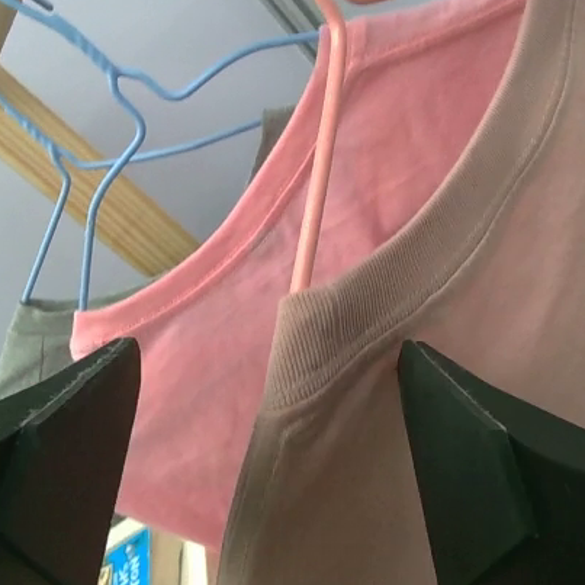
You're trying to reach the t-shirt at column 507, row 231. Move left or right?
right
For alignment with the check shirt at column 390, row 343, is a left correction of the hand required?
can't see any check shirt
